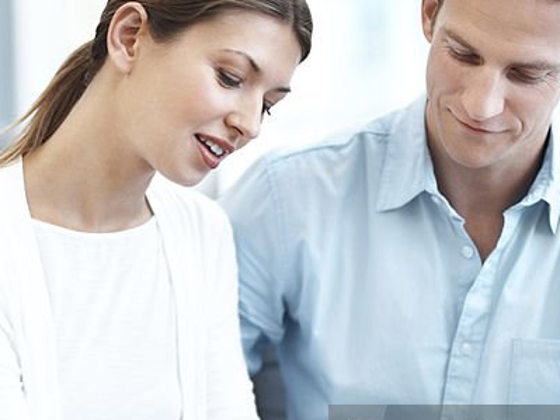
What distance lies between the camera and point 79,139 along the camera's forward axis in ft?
4.99

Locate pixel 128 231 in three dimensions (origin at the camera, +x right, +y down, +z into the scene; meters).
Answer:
(-0.16, 0.02, 1.55)

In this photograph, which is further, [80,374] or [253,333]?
[253,333]

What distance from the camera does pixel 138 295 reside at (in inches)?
60.4

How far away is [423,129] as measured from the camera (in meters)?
1.83

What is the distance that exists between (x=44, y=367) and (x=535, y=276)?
0.64m

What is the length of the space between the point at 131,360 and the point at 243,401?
0.60 feet

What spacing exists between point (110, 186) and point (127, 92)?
0.33 feet

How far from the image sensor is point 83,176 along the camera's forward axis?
1518 mm

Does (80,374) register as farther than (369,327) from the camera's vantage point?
No

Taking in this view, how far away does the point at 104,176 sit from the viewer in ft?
4.98

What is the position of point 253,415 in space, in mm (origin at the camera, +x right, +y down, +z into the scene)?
(-30, 234, 1653)

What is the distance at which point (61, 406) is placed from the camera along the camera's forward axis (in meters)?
1.44

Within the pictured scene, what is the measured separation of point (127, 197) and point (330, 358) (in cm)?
37

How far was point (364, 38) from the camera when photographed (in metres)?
4.58

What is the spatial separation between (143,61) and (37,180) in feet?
0.55

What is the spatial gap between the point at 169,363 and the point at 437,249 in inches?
16.3

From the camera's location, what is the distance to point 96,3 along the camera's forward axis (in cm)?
461

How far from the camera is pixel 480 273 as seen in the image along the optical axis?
5.73 ft

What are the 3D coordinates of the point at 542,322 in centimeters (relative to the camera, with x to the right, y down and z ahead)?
(31, 13, 175)
